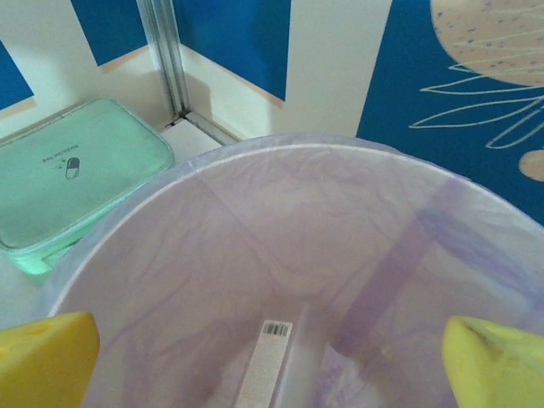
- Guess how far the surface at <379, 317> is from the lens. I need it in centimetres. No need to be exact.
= 33
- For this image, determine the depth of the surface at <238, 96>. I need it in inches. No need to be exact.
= 23
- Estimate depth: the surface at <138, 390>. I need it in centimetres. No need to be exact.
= 23
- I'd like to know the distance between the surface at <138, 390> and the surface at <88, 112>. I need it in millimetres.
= 477
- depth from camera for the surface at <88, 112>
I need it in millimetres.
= 561
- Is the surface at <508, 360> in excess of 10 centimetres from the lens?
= No.
